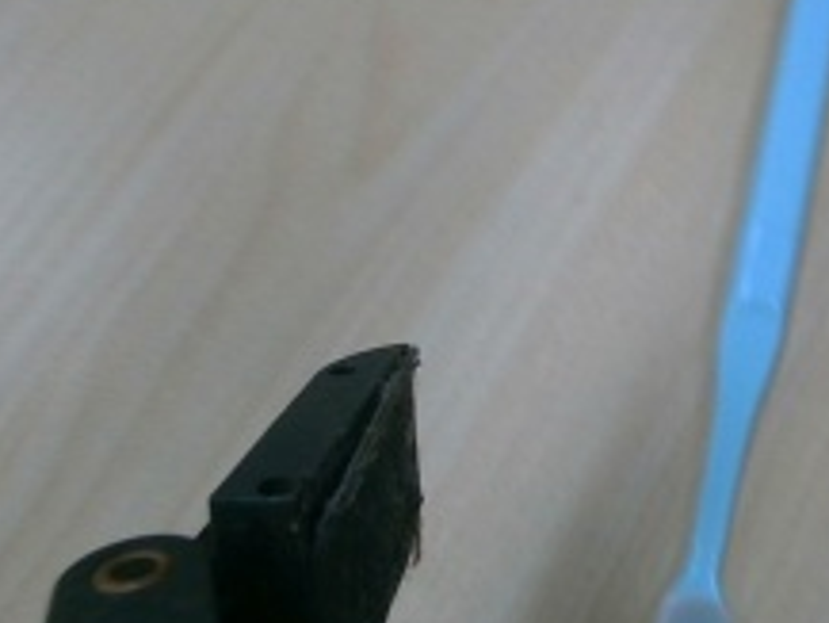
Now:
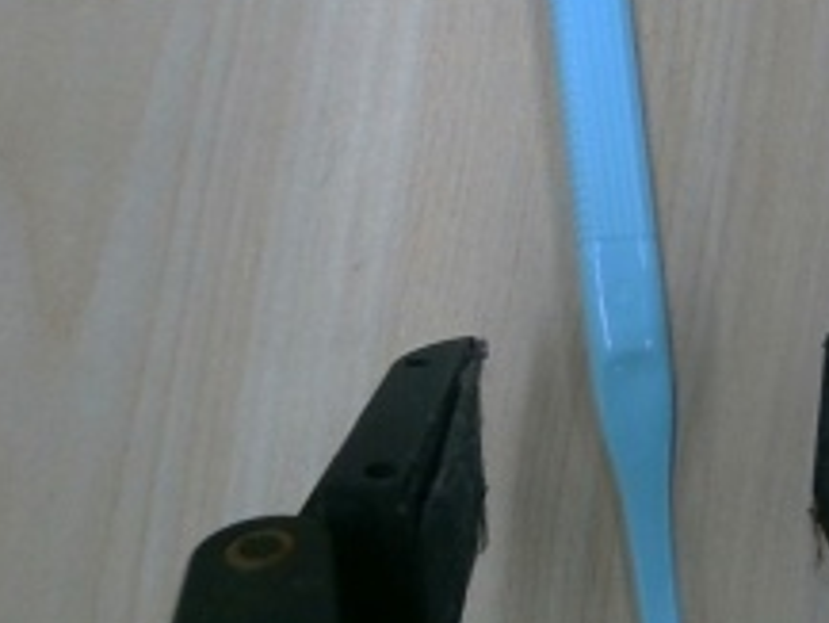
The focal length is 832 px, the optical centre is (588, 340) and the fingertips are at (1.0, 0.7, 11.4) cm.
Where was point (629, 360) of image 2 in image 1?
[757, 308]
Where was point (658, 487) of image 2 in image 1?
[747, 409]
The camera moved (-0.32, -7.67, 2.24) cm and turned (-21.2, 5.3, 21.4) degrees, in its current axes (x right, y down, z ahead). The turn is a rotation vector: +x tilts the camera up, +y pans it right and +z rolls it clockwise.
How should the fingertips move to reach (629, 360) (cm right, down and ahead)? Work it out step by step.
In image 1: (757, 308)
Lens distortion: small
Without the rotation = (757, 308) rotated by (21.2, -5.3, -21.4) degrees = (606, -63)
Disparity in y = -63 - 360 = -423 px
Pixels from centre = -63 - 340 = -403 px
Depth = (focal length × move down - pixels from centre × move ahead) / disparity = (832 × (-7.67) - (-403) × 2.24) / (-423) = (-6381.44 - (-902.72)) / (-423) = -5478.72 / (-423) = 13.0 cm
Right of the camera = (x - centre x) × depth / focal length = (629 - 588) × 13.0 / 832 = 0.6 cm
Down from the camera = (y - centre y) × depth / focal length = (360 - 340) × 13.0 / 832 = 0.3 cm
Offset = (right, down, depth) - fingertips = (0.6, 0.3, 13.0) - (1.0, 0.7, 11.4) = (-0.4, -0.4, 1.6) cm
Between the fingers? no
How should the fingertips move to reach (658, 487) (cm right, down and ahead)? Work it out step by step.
In image 1: (747, 409)
Lens distortion: small
Without the rotation = (747, 409) rotated by (21.2, -5.3, -21.4) degrees = (631, 50)
Disparity in y = 50 - 487 = -437 px
Pixels from centre = 50 - 340 = -290 px
Depth = (focal length × move down - pixels from centre × move ahead) / disparity = (832 × (-7.67) - (-290) × 2.24) / (-437) = (-6381.44 - (-649.6)) / (-437) = -5731.84 / (-437) = 13.1 cm
Right of the camera = (x - centre x) × depth / focal length = (658 - 588) × 13.1 / 832 = 1.1 cm
Down from the camera = (y - centre y) × depth / focal length = (487 - 340) × 13.1 / 832 = 2.3 cm
Offset = (right, down, depth) - fingertips = (1.1, 2.3, 13.1) - (1.0, 0.7, 11.4) = (0.1, 1.6, 1.7) cm
Between the fingers? no
